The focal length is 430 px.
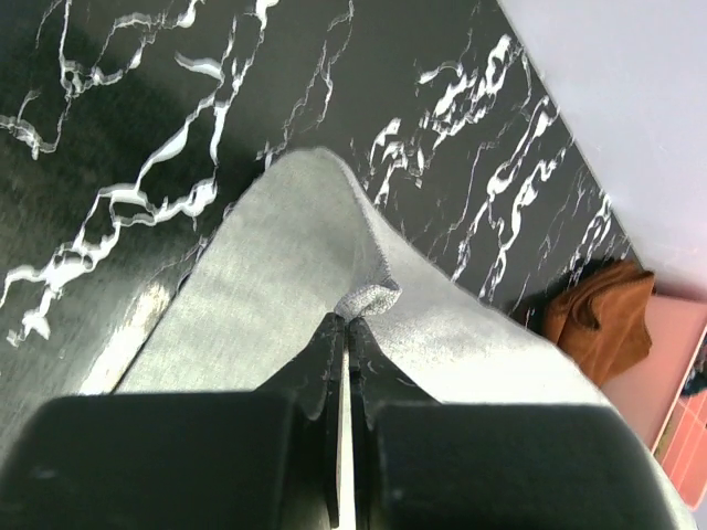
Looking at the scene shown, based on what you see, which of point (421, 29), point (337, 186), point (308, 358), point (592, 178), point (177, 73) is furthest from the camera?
point (592, 178)

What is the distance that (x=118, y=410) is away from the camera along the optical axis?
0.106ft

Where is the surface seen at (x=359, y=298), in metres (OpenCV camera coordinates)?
(0.001, 0.010, 0.140)

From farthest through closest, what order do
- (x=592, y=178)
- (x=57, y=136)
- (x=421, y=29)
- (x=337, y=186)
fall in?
(x=592, y=178) → (x=421, y=29) → (x=337, y=186) → (x=57, y=136)

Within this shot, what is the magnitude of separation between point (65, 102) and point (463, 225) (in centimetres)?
26.8

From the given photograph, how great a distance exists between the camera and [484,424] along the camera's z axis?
0.032 metres

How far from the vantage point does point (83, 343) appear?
0.209 m

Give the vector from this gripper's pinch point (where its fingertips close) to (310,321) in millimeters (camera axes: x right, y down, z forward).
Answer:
(-26, 15, 127)

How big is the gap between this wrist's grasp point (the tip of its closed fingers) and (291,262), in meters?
0.120

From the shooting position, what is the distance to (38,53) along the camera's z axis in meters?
0.177

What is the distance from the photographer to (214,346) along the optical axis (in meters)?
0.247

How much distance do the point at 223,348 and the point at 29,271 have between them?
0.102 metres

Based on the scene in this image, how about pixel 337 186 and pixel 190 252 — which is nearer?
pixel 190 252

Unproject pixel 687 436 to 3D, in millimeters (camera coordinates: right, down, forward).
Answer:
(489, 247, 627)

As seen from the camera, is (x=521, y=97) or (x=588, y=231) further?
(x=588, y=231)

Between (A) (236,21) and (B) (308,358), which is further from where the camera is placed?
(A) (236,21)

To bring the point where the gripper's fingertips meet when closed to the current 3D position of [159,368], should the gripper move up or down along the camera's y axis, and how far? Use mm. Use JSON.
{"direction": "down", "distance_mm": 34}

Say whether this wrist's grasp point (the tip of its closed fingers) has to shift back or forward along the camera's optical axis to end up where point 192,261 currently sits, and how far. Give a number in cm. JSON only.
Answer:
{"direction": "forward", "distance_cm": 8.1}

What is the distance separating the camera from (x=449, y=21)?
0.293m

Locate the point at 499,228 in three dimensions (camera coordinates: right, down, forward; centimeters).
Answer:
(12.5, -3.5, 37.1)

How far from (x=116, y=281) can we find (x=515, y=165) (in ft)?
1.023

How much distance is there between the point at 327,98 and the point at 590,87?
227mm

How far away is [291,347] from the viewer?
27.4 cm

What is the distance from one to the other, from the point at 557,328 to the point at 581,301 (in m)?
0.043

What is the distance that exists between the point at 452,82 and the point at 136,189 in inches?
8.77

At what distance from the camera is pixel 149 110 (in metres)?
0.204

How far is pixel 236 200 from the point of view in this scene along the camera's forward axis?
9.33 inches
